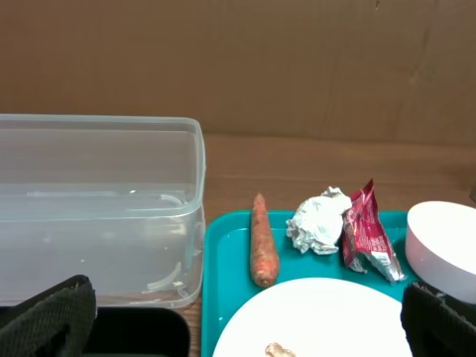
[request] which way do i move the gripper sideways to line up with the white tissue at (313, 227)?
[reply] right
[request] which side of the image does the red shiny snack wrapper need to move toward to line up with the gripper?
[reply] left
